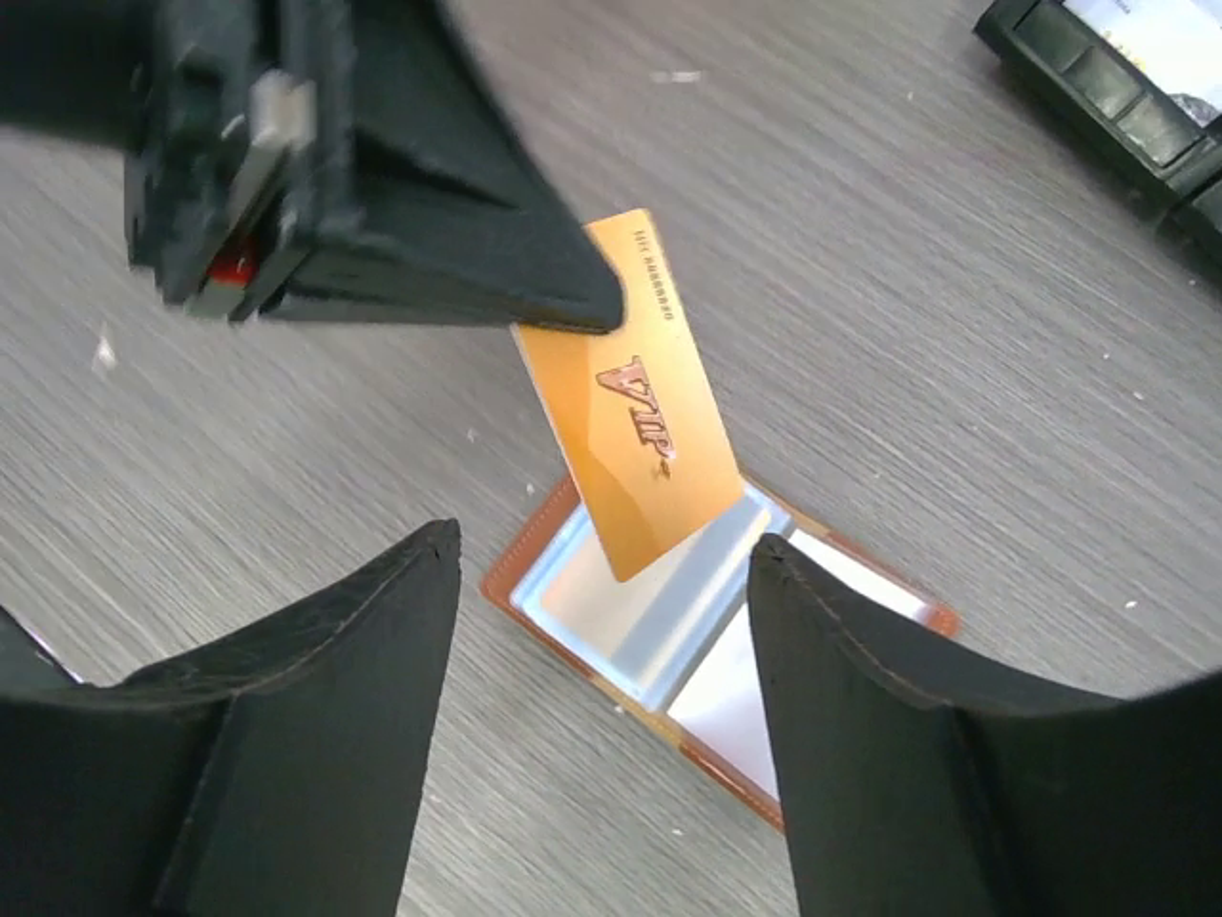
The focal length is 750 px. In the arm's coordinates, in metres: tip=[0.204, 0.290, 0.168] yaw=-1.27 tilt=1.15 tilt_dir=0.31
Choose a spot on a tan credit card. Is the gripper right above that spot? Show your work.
Tan credit card: pixel (625, 392)
Spot straight below the gripper: (602, 571)
Error right in the image ≈ 0.005 m
Error up in the image ≈ 0.043 m
Image right, in the arm's axes = (cos(yaw), sin(yaw)) = (cos(-1.27), sin(-1.27)) = (0.296, -0.955)
Image up, in the arm's axes = (-sin(yaw), cos(yaw)) = (0.955, 0.296)
Move = error right × image right + error up × image up = 0.005 × (0.296, -0.955) + 0.043 × (0.955, 0.296) = (0.043, 0.008) m
Goal = tip + move = (0.204, 0.290) + (0.043, 0.008) = (0.247, 0.298) m
Length of the move = √(0.043² + 0.008²) = 0.044 m
Lined up (within 0.02 m)? 0.044 ≥ 0.02, so no
